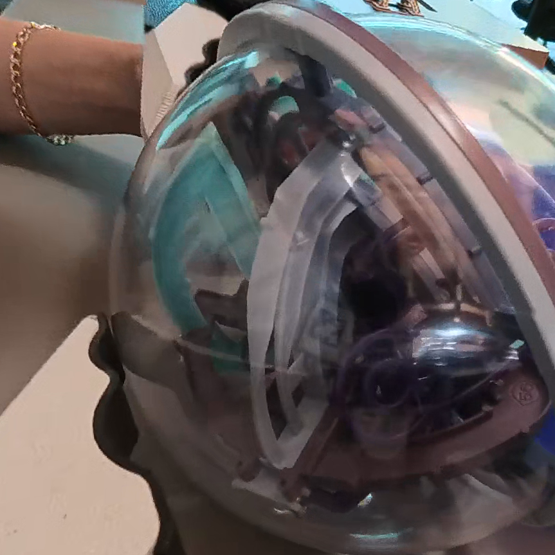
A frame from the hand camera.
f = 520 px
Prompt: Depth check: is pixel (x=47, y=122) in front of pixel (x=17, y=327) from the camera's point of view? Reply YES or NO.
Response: NO

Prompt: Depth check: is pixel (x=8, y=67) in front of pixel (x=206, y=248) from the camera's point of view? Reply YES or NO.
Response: NO

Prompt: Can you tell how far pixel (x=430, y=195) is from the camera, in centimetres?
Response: 9.7 cm, roughly.

